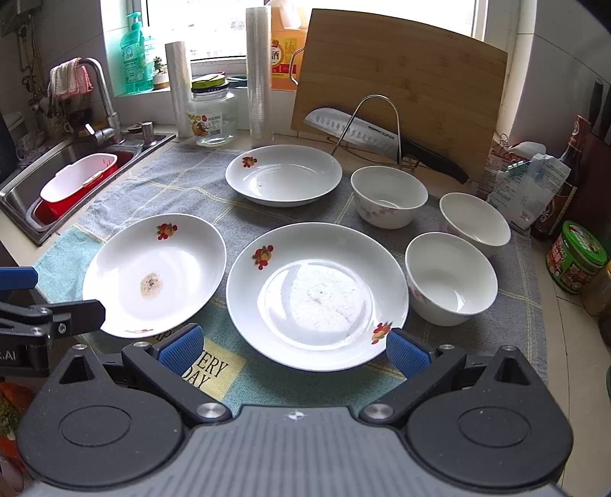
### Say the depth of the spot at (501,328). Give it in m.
Around 0.27 metres.

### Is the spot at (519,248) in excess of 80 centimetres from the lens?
No

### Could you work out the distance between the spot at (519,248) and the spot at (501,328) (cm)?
They're about 19 centimetres apart.

